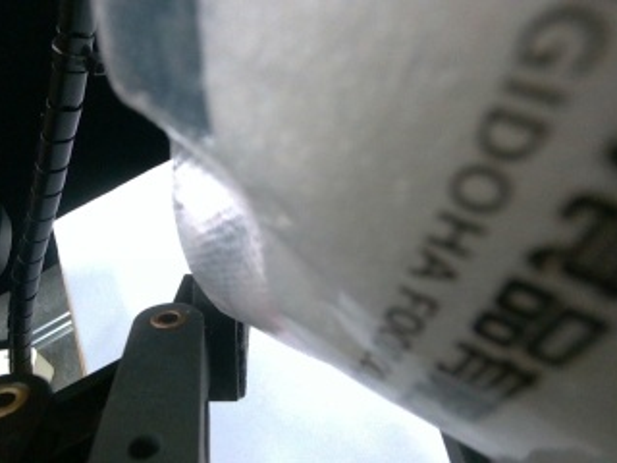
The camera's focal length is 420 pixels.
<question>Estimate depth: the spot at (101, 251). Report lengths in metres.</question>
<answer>About 0.334 metres.</answer>
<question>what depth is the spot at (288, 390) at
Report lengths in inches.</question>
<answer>About 8.8 inches.</answer>
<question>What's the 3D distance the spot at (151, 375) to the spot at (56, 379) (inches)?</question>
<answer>About 48.4 inches.</answer>
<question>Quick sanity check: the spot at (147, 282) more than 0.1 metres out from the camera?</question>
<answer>Yes.</answer>
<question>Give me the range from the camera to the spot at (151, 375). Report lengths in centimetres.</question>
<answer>About 6.6 centimetres.</answer>
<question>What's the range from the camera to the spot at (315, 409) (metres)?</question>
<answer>About 0.213 metres.</answer>
